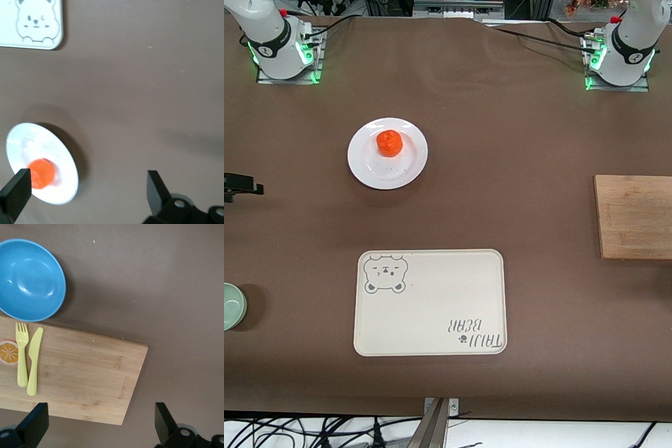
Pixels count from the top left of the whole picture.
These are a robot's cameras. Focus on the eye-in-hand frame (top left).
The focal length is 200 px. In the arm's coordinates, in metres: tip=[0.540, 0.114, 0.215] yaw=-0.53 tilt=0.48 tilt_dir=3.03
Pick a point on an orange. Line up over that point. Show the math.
Orange: pixel (41, 173)
Going straight down, the gripper lands at: (149, 101)
Offset right in the picture ≈ -0.244 m
Offset up in the picture ≈ -0.202 m
Picture right, in the arm's axes = (cos(yaw), sin(yaw)) = (cos(-0.53), sin(-0.53)) = (0.863, -0.506)
Picture up, in the arm's axes = (-sin(yaw), cos(yaw)) = (0.506, 0.863)
Move = offset right * picture right + offset up * picture up = -0.244 * (0.863, -0.506) + (-0.202) * (0.506, 0.863) = (-0.313, -0.051) m
Target = tip + move = (0.540, 0.114) + (-0.313, -0.051) = (0.227, 0.063) m
Length of the move = sqrt((-0.313)^2 + (-0.051)^2) = 0.317 m
Lined up already (within 0.02 m)? 0.317 >= 0.02, so no
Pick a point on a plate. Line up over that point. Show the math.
Plate: pixel (23, 141)
Going straight down, the gripper lands at: (149, 101)
Offset right in the picture ≈ -0.327 m
Offset up in the picture ≈ -0.150 m
Picture right, in the arm's axes = (cos(yaw), sin(yaw)) = (cos(-0.53), sin(-0.53)) = (0.863, -0.506)
Picture up, in the arm's axes = (-sin(yaw), cos(yaw)) = (0.506, 0.863)
Move = offset right * picture right + offset up * picture up = -0.327 * (0.863, -0.506) + (-0.150) * (0.506, 0.863) = (-0.358, 0.036) m
Target = tip + move = (0.540, 0.114) + (-0.358, 0.036) = (0.182, 0.150) m
Length of the move = sqrt((-0.358)^2 + 0.036^2) = 0.360 m
Lined up already (within 0.02 m)? 0.360 >= 0.02, so no
